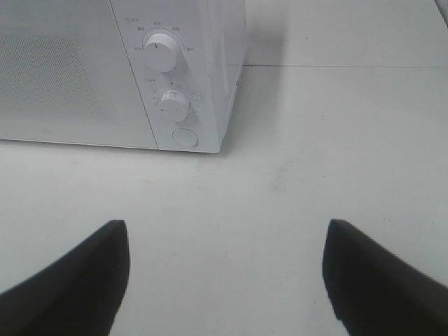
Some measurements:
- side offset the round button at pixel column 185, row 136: left 0.046 m
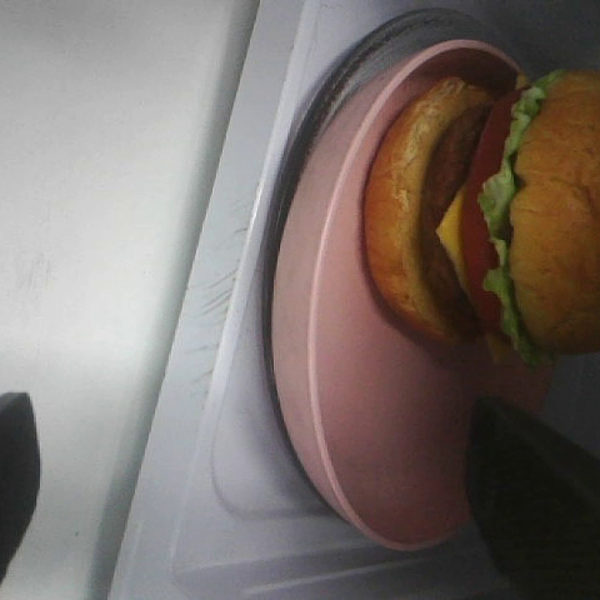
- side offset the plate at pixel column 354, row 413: right 0.045 m
